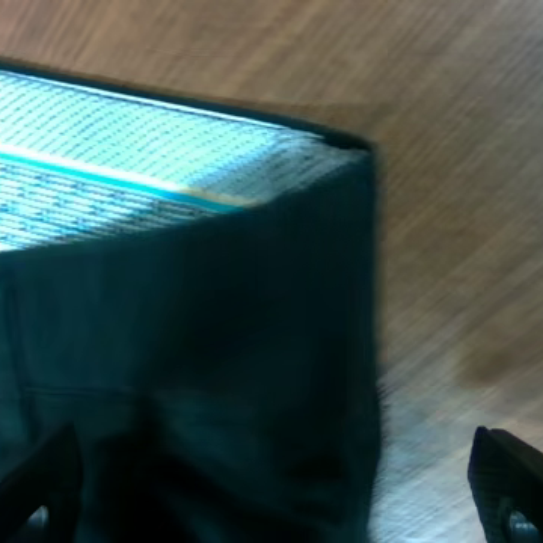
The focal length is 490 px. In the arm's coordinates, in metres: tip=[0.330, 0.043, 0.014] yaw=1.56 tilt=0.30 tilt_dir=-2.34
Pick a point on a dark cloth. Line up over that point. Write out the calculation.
Dark cloth: at (178, 337)
Spot straight below the gripper: (306, 397)
Gap right in the picture ≈ -0.032 m
Gap up in the picture ≈ 0.013 m
Picture right, in the arm's axes = (cos(yaw), sin(yaw)) = (cos(1.56), sin(1.56)) = (0.011, 1.000)
Picture up, in the arm's axes = (-sin(yaw), cos(yaw)) = (-1.000, 0.011)
Move = gap right · picture right + gap up · picture up = -0.032 · (0.011, 1.000) + 0.013 · (-1.000, 0.011) = (-0.013, -0.032) m
Goal = tip + move = (0.330, 0.043) + (-0.013, -0.032) = (0.317, 0.011) m
Distance to move = √((-0.013)² + (-0.032)²) = 0.035 m
Lined up before moving (within 0.02 m)? 0.035 ≥ 0.02, so no
